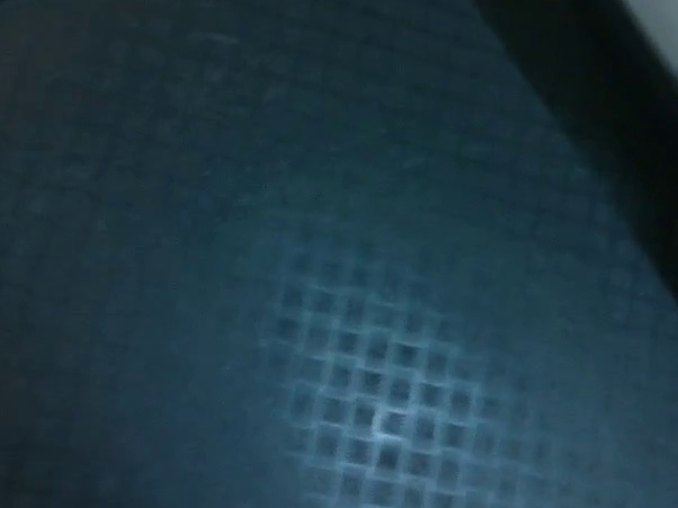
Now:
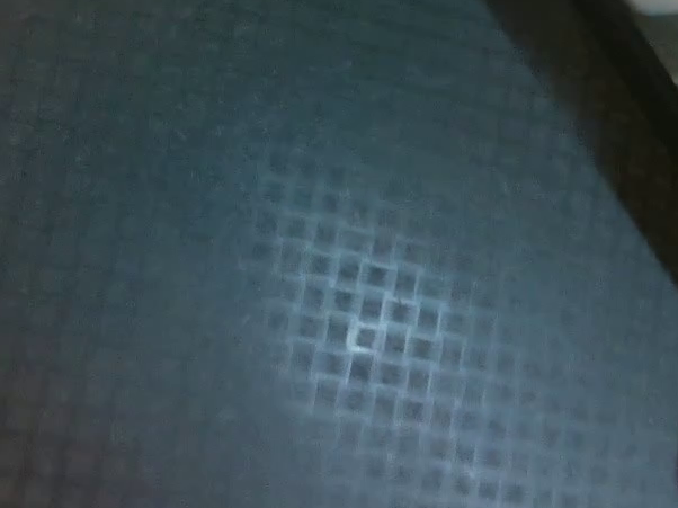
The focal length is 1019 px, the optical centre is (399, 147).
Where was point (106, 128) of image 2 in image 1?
[129, 196]
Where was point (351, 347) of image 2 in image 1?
[378, 433]
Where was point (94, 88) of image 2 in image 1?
[117, 154]
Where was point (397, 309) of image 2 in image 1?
[427, 391]
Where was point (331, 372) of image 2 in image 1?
[357, 460]
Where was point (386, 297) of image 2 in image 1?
[416, 379]
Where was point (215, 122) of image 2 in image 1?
[242, 190]
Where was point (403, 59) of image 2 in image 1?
[436, 127]
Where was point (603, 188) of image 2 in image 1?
[644, 263]
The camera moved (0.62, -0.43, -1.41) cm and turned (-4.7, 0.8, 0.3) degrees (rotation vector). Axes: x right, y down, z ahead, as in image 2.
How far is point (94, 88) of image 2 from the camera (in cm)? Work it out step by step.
Match in image 1: (117, 154)
Lens distortion: small
Without the rotation = (117, 154) rotated by (4.7, -0.8, -0.3) degrees = (101, 72)
Parallax in y = 72 - 88 = -16 px
Pixels from centre = 72 - 147 = -75 px
Depth = (focal length * move down - pixels from centre * move ahead) / parallax = (1019 * (-0.43) - (-75) * (-1.41)) / (-16) = (-438.17 - 105.75) / (-16) = -543.92 / (-16) = 34.0 cm
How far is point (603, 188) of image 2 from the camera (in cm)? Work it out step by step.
Match in image 1: (644, 263)
Lens distortion: small
Without the rotation = (644, 263) rotated by (4.7, -0.8, -0.3) degrees = (628, 177)
Parallax in x = 628 - 603 = 25 px
Pixels from centre = 628 - 399 = 229 px
Depth = (focal length * move right - pixels from centre * move ahead) / parallax = (1019 * 0.62 - 229 * (-1.41)) / 25 = (631.78 - (-322.89)) / 25 = 954.67 / 25 = 38.2 cm
